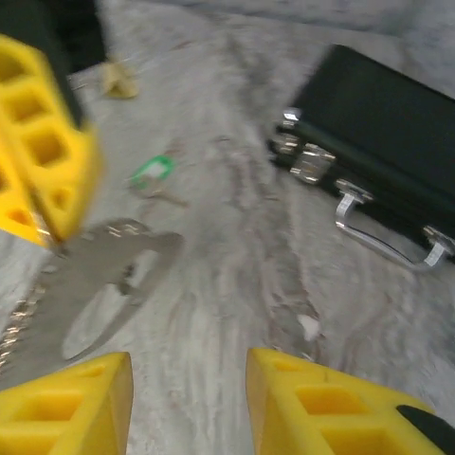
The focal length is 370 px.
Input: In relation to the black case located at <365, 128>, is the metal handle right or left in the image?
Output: Right.
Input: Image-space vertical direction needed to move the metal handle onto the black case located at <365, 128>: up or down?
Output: Up.
